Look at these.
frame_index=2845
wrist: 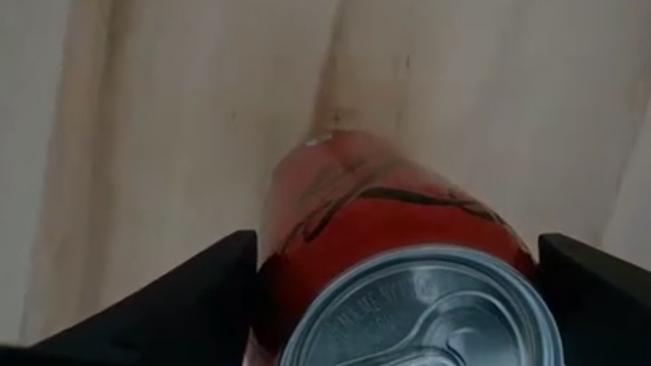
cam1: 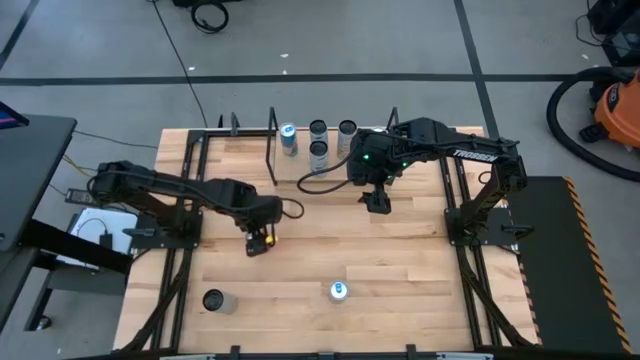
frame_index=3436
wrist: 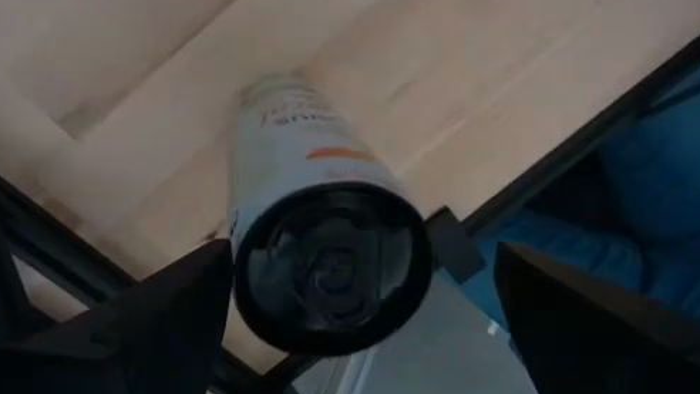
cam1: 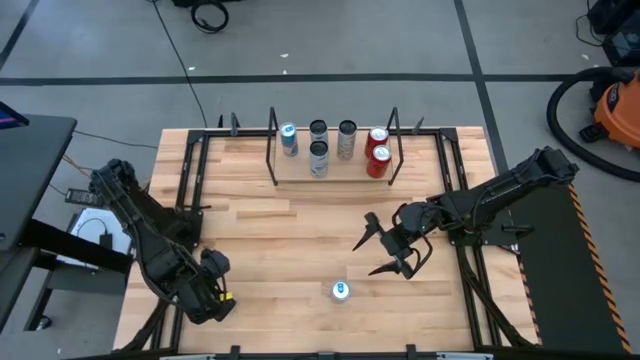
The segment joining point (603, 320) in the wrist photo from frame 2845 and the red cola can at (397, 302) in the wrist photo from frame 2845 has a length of 3.3 centimetres.
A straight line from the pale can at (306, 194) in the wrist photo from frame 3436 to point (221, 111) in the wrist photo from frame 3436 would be 15.6 centimetres long.
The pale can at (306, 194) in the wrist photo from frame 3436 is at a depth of 11.5 centimetres.
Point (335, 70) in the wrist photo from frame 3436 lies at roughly 25.7 centimetres from the camera.
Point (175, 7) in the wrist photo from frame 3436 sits 22.4 centimetres from the camera.
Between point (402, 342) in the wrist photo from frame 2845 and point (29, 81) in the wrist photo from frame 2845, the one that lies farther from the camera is point (29, 81) in the wrist photo from frame 2845.
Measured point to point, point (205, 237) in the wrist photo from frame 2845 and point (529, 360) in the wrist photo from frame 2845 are 14.3 centimetres apart.
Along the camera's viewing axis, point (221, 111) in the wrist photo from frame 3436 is 25.1 centimetres out.
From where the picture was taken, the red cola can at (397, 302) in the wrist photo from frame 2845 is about 8.5 centimetres away.
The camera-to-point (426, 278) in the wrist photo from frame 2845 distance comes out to 8.4 centimetres.
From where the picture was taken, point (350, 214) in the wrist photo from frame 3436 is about 12.1 centimetres away.
